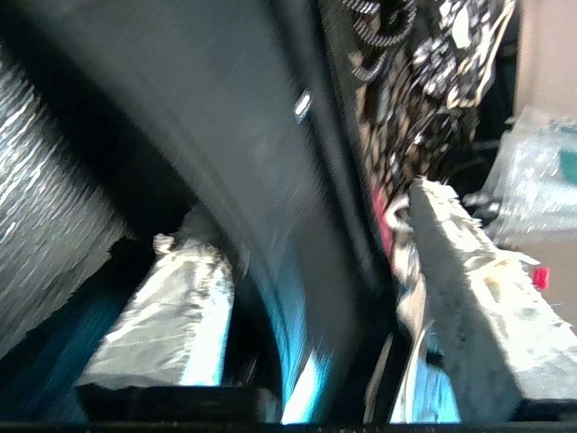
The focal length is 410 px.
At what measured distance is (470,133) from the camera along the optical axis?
0.602 meters

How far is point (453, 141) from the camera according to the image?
0.561 meters

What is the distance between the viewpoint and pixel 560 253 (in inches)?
27.45

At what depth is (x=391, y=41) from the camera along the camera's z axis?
38.4 cm

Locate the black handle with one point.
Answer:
(284, 196)

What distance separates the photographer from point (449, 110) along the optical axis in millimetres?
527

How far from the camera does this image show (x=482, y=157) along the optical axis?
0.616 meters
